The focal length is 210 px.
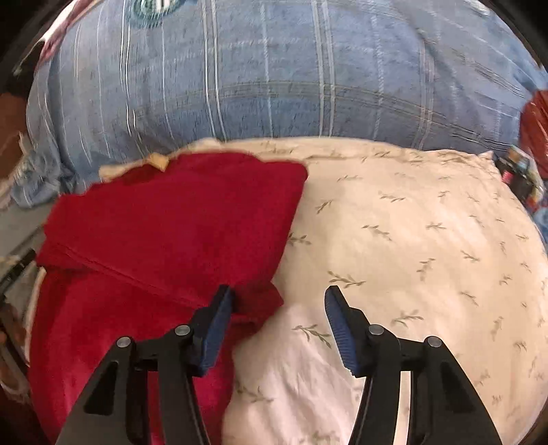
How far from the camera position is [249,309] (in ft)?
0.370

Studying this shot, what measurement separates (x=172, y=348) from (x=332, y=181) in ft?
0.651

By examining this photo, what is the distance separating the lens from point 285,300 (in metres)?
0.140

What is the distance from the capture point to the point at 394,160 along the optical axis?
229 mm

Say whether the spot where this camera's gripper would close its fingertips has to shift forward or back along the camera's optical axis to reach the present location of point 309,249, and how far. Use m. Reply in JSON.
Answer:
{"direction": "forward", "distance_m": 0.033}

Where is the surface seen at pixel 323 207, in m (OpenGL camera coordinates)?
(0.042, 0.023, -0.187)

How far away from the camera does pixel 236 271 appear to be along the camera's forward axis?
0.124 metres

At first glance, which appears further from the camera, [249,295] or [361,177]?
[361,177]

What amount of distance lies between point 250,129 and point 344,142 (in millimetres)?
129

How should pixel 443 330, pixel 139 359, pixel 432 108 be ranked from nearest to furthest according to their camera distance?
pixel 139 359, pixel 443 330, pixel 432 108

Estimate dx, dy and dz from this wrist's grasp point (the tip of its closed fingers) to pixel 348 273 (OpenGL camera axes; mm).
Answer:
(50, 8, -17)

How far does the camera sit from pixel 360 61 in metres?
0.187

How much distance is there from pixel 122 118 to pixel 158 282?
297mm

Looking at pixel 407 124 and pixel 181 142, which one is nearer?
pixel 407 124

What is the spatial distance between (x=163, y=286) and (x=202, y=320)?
58mm

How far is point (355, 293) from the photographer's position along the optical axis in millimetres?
136

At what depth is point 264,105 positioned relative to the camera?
0.238 metres

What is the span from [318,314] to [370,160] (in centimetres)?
19.3

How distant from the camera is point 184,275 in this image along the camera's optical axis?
122 mm

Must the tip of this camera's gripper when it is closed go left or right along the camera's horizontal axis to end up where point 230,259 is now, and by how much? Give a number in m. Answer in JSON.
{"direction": "left", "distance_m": 0.030}

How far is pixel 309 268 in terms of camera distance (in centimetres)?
15.3

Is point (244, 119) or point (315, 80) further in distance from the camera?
point (244, 119)

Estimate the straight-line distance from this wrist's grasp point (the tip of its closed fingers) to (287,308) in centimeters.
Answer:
1.6

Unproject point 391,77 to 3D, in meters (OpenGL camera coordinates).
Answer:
(0.151, 0.207, -0.191)

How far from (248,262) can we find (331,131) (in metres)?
0.223

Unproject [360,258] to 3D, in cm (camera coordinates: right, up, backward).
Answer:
(6.3, -1.9, -15.1)

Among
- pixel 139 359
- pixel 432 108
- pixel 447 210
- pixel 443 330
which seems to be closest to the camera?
pixel 139 359
